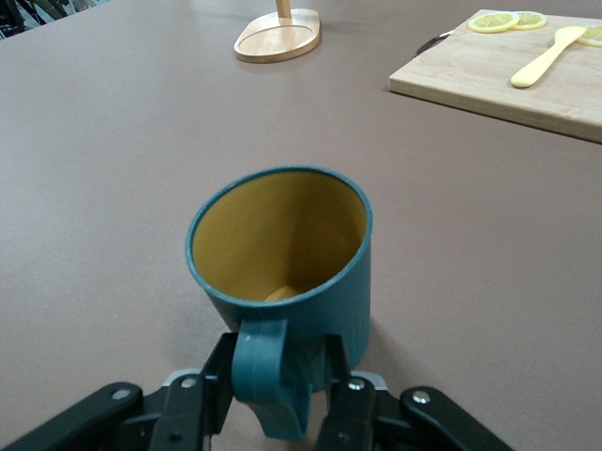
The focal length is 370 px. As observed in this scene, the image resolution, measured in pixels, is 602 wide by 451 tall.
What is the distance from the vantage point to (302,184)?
174 millimetres

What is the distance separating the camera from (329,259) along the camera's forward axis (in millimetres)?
204

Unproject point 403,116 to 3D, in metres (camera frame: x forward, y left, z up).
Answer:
(0.385, -0.106, 0.120)

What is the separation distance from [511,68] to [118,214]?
0.430 meters

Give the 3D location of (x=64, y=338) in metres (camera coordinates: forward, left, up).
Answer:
(0.248, 0.164, -0.075)

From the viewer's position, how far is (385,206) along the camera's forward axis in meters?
0.295

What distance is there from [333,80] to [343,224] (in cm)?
34.7

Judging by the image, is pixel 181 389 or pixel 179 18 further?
pixel 179 18

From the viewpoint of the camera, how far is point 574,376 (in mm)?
188

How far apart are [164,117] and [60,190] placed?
151 mm

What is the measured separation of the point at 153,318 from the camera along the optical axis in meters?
0.249

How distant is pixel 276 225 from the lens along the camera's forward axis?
19.1 cm

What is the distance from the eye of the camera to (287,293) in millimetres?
225

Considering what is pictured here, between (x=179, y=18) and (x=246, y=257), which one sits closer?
(x=246, y=257)

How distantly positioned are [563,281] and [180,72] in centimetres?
56.2

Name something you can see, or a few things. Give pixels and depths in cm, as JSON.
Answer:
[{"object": "loop handle", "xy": [273, 376], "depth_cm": 11.9}]

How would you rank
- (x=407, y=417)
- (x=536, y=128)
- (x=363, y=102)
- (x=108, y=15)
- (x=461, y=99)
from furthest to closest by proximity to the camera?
(x=108, y=15)
(x=363, y=102)
(x=461, y=99)
(x=536, y=128)
(x=407, y=417)

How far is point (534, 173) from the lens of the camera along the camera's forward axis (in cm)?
29.6
